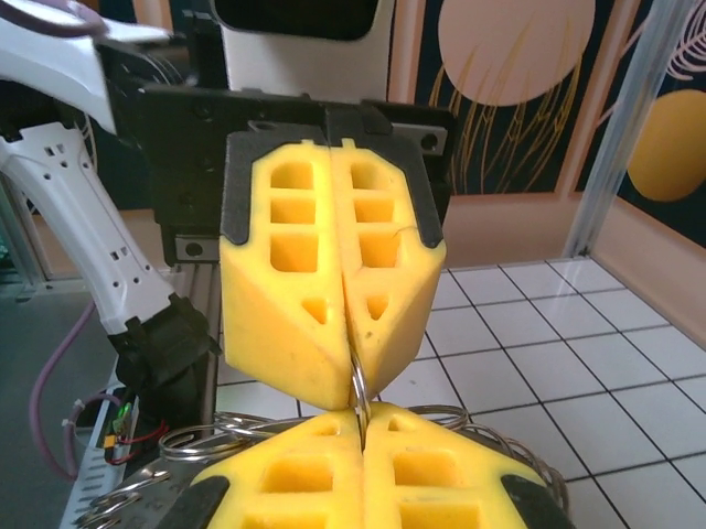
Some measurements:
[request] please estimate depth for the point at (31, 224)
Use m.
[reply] About 0.661 m
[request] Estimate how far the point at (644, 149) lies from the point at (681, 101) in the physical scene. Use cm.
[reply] About 9.1 cm
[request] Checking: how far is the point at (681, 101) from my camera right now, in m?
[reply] About 0.690 m
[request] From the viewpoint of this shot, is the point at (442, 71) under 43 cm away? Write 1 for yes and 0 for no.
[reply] 0
